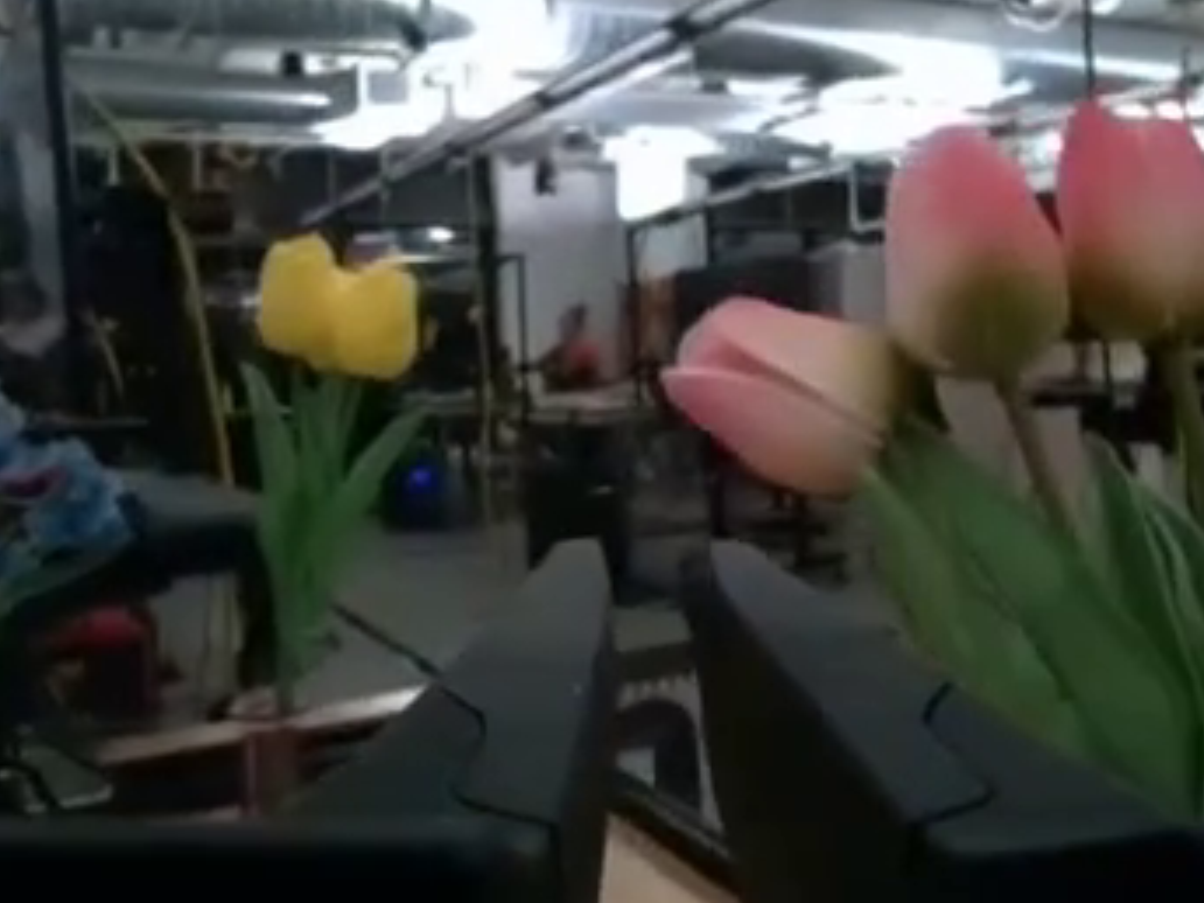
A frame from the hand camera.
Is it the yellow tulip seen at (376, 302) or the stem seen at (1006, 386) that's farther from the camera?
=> yellow tulip
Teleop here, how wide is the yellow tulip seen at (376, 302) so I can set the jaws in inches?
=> 1.4
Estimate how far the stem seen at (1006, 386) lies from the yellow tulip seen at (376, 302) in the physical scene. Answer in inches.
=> 11.8
